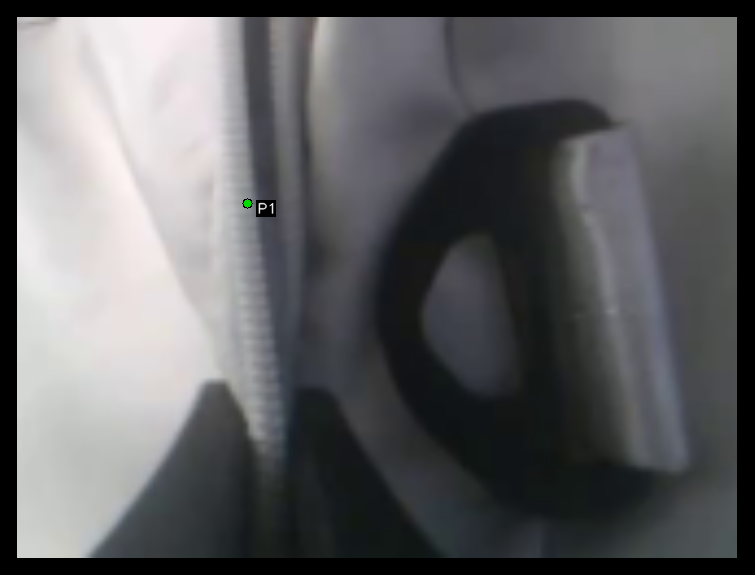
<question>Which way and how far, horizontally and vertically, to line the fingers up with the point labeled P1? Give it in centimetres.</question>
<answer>0.2 left, 3.0 up</answer>
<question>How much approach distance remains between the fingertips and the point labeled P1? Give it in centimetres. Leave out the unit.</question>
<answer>0.9</answer>
